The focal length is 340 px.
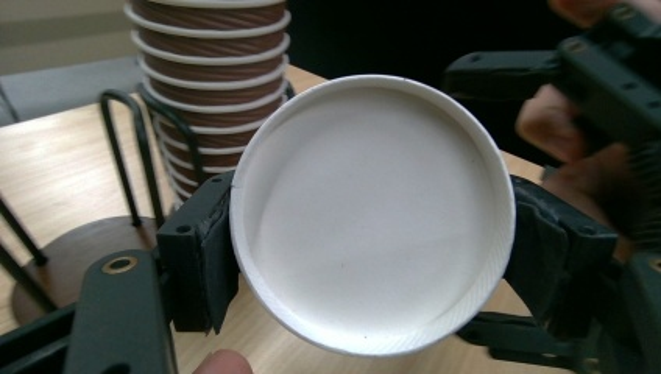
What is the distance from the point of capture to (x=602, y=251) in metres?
0.068

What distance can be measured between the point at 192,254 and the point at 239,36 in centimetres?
13.8

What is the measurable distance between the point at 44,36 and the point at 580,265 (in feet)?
5.376

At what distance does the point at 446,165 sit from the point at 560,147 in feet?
0.273

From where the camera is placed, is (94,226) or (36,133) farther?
(36,133)

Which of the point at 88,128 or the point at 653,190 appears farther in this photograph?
the point at 88,128

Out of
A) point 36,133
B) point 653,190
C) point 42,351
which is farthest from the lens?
point 36,133

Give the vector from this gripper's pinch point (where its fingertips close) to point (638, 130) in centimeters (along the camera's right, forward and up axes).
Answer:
(9.7, 0.5, 2.2)

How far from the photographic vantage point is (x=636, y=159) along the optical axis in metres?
0.119

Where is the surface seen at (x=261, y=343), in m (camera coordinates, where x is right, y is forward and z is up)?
(-0.046, 0.224, -0.104)

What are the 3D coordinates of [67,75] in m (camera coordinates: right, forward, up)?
(-1.497, 1.915, 0.639)

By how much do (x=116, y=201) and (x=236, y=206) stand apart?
285mm

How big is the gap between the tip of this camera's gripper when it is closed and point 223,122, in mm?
120

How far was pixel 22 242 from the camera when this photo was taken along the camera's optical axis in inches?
8.74

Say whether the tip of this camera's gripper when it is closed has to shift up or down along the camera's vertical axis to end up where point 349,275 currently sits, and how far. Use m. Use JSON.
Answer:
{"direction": "down", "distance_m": 0.021}

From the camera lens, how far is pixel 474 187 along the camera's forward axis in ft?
0.281

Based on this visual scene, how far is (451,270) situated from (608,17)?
12.7cm

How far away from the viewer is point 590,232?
0.069 meters

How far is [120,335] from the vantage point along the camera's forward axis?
52 millimetres

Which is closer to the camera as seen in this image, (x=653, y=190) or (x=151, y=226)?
(x=653, y=190)

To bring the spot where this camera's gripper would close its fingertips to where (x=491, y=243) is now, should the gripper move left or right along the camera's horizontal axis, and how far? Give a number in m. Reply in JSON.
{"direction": "right", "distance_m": 0.030}

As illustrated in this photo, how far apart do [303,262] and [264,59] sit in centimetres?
13.9

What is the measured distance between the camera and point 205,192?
0.089m

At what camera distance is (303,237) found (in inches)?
3.51

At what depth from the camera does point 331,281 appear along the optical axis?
87 mm

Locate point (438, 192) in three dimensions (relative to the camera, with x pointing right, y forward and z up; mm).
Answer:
(28, 88, -1)

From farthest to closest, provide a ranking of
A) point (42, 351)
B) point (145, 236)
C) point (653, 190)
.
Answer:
point (145, 236), point (653, 190), point (42, 351)
